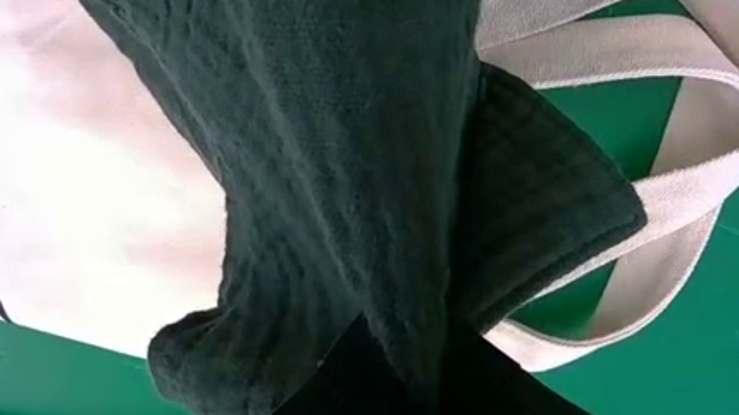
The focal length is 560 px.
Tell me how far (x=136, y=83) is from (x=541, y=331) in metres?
0.190

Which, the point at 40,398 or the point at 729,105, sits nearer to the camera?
the point at 729,105

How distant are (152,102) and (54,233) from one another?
3.30 inches

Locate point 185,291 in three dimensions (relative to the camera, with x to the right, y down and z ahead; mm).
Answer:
(-84, 38, 247)

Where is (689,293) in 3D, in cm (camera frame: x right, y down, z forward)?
(12.3, 3.3, 22.0)

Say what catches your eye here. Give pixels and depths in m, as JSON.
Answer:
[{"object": "white tote bag", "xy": [35, 166], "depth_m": 0.233}]

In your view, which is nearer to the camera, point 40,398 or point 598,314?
point 598,314

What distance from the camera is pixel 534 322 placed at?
0.231 metres

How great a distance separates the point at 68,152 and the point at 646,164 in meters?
0.227

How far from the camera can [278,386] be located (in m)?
0.119

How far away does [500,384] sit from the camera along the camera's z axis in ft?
0.223

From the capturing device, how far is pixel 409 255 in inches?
3.40

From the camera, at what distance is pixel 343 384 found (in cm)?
6.7

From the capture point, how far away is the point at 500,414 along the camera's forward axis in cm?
6.1

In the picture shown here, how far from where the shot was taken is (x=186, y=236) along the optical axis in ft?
0.769

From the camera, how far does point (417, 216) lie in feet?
0.288

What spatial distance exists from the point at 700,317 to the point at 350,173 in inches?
7.66
